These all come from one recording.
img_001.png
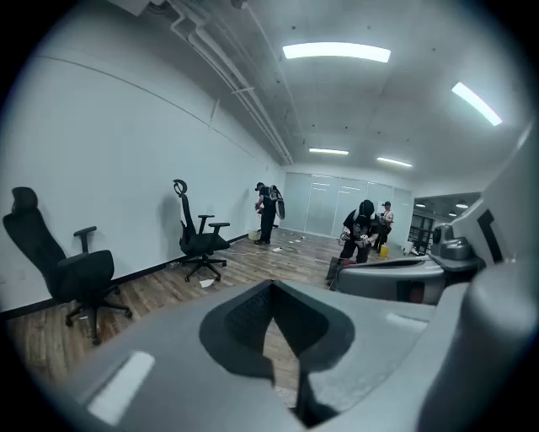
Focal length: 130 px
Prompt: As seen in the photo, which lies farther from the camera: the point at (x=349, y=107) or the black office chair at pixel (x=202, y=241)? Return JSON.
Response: {"result": "point at (x=349, y=107)"}

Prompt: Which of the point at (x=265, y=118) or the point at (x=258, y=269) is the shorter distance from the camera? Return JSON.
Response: {"result": "point at (x=258, y=269)"}

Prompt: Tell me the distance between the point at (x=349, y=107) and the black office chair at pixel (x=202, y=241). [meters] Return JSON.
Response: {"result_m": 4.19}

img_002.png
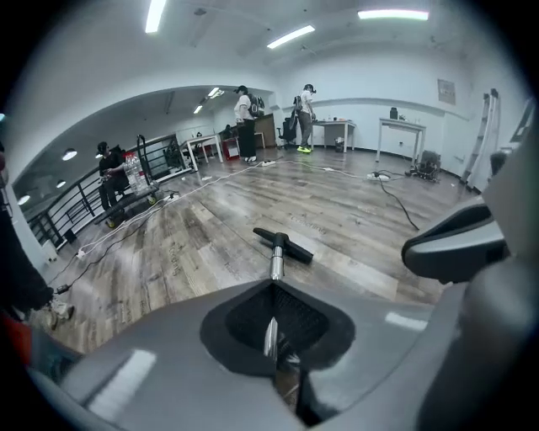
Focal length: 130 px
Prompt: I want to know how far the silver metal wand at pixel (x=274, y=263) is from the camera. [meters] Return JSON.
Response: {"result_m": 0.34}

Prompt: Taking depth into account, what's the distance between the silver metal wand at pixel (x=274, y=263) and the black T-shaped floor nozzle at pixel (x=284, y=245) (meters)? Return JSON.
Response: {"result_m": 0.09}

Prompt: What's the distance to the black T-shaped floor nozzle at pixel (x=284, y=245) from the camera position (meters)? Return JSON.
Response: {"result_m": 0.42}

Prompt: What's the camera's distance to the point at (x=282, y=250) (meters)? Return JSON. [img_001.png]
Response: {"result_m": 2.84}

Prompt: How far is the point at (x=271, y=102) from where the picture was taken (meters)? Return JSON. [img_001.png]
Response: {"result_m": 2.62}

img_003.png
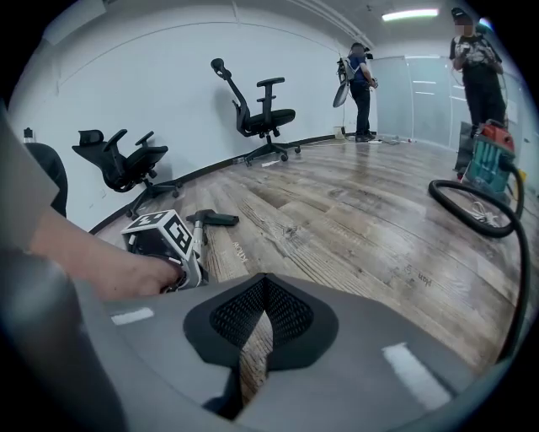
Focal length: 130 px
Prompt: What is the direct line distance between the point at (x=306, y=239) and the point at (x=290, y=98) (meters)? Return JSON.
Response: {"result_m": 2.27}

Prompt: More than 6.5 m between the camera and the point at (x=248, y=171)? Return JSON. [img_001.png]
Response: {"result": false}

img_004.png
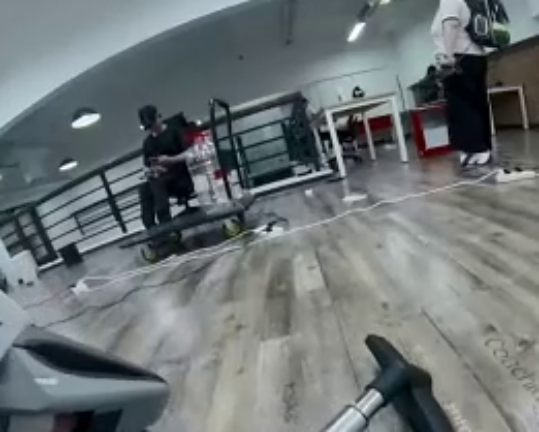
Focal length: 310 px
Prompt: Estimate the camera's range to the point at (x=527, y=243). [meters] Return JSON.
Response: {"result_m": 0.82}

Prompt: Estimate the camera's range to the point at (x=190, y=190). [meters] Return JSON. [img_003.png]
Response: {"result_m": 1.01}

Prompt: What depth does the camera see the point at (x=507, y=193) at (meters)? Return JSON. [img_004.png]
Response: {"result_m": 1.37}

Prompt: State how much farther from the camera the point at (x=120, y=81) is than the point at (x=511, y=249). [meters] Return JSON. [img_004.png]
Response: {"result_m": 4.43}

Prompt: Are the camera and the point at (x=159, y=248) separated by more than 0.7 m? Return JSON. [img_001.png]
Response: {"result": true}

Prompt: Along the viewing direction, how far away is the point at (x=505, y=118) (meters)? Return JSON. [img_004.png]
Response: {"result_m": 4.88}

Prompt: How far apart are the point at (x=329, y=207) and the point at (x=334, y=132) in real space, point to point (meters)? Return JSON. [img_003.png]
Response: {"result_m": 2.65}

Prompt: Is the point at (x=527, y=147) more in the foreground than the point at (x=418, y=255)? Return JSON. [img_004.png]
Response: {"result": false}

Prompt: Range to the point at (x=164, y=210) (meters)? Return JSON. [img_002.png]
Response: {"result_m": 1.03}

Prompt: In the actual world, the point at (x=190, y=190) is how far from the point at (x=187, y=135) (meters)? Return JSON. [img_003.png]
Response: {"result_m": 0.81}

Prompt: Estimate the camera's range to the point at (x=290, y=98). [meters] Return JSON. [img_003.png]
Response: {"result_m": 1.63}

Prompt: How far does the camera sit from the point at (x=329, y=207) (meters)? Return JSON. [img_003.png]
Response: {"result_m": 0.41}

